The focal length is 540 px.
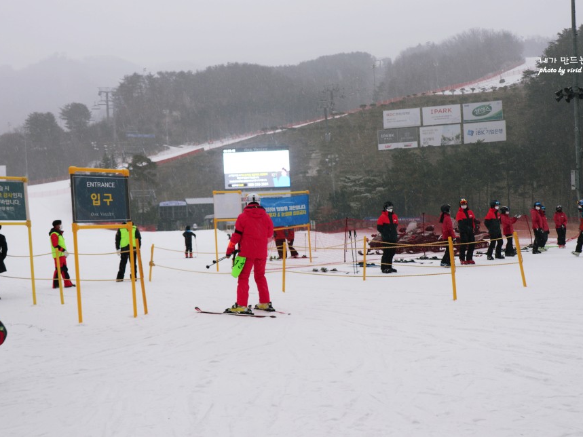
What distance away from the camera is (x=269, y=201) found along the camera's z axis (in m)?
18.4

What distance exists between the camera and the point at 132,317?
27.2 feet

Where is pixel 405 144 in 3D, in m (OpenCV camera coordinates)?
(10.32, -6.67, 48.65)

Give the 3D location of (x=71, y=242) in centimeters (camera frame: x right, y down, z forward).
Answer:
(-1168, 128, 2840)

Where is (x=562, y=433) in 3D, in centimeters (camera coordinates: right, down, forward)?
(171, 136, 340)

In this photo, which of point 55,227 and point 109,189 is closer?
point 109,189

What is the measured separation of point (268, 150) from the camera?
35863 millimetres

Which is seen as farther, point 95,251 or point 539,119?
point 539,119

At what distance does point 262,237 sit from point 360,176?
151ft

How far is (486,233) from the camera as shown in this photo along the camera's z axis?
1936 centimetres

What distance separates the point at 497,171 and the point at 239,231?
42.9m

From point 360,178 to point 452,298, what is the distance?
4327cm

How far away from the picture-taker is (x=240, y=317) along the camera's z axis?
7799mm

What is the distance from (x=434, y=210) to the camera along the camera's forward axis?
51.0 meters

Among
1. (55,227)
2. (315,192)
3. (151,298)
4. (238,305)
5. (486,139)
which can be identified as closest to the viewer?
(238,305)

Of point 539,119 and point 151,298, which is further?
point 539,119

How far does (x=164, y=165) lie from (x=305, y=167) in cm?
2174

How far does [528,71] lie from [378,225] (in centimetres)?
4910

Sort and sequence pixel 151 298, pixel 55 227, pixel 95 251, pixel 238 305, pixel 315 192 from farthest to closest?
pixel 315 192 → pixel 95 251 → pixel 55 227 → pixel 151 298 → pixel 238 305

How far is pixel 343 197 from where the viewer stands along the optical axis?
50.4 meters

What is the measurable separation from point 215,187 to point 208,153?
7.99 metres

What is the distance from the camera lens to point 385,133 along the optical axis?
162 feet

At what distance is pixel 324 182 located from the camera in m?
68.9
